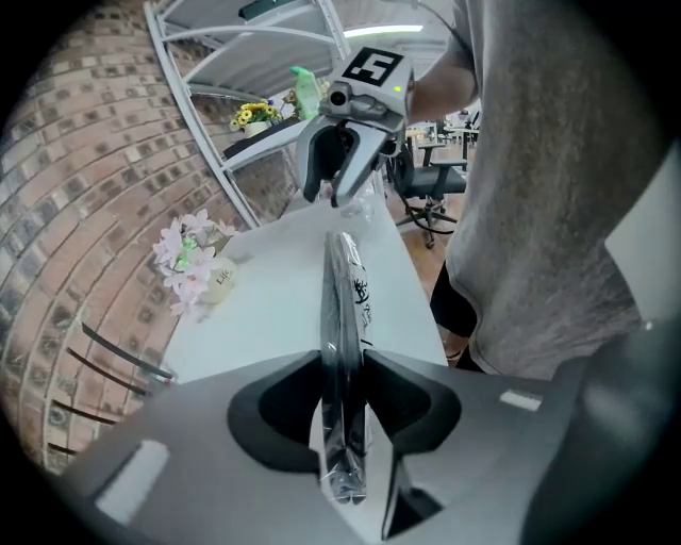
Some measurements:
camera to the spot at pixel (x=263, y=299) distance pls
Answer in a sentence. The z-distance from the camera to the spot at pixel (x=263, y=299) is 29.8cm.
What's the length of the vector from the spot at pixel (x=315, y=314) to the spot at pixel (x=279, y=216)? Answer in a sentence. The segment joining the spot at pixel (x=315, y=314) and the spot at pixel (x=279, y=216) has a length of 95.7cm.
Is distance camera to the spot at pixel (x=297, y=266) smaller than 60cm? Yes.
